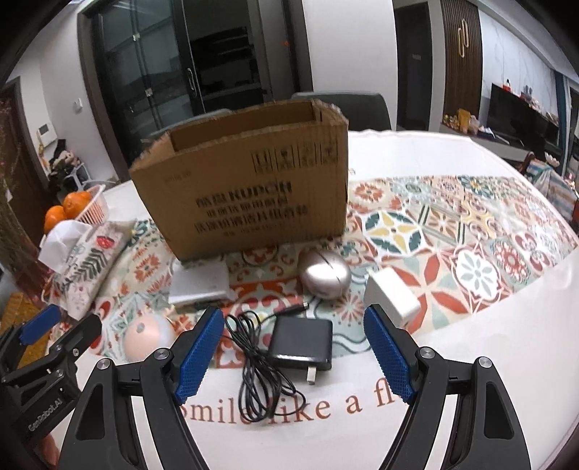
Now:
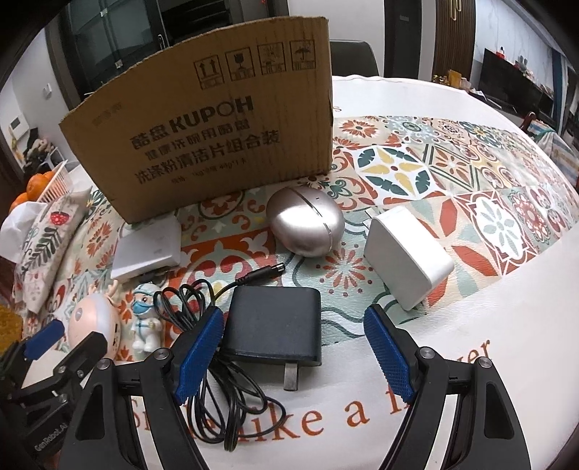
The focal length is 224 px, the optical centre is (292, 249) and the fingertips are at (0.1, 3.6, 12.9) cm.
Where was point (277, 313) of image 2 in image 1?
[305, 333]
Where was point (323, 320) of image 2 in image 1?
[333, 341]
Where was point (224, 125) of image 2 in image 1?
[269, 199]
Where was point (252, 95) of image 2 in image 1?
[291, 181]
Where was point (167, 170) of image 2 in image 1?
[221, 225]
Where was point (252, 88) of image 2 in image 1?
[291, 176]
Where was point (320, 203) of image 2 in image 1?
[334, 262]
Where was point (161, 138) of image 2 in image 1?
[221, 202]
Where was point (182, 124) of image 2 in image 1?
[238, 195]
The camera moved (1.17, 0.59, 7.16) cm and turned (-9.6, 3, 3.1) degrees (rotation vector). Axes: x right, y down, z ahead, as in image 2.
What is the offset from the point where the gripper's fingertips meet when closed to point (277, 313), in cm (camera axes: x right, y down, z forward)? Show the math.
Same point in image 1: (305, 333)
Lens distortion: too large to triangulate
Estimated depth ~ 11.1 cm
Right of the camera = (x - centre x) * depth / focal length = (277 - 292) * 11.1 / 224 = -0.7 cm
Down from the camera = (y - centre y) * depth / focal length = (313 - 249) * 11.1 / 224 = 3.2 cm
From the fingertips = (right, down, depth) - fingertips = (-0.7, 3.2, 11.1) - (0.1, 3.6, 12.9) = (-0.8, -0.4, -1.8) cm
Between the fingers? yes
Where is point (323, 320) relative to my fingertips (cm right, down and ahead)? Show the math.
Same point in image 1: (333, 341)
Lens distortion: too large to triangulate
Estimated depth ~ 13.3 cm
Right of the camera ~ 1.9 cm
Down from the camera ~ 4.4 cm
From the fingertips = (right, down, depth) - fingertips = (1.9, 4.4, 13.3) - (0.1, 3.6, 12.9) = (1.8, 0.8, 0.4) cm
Between the fingers? yes
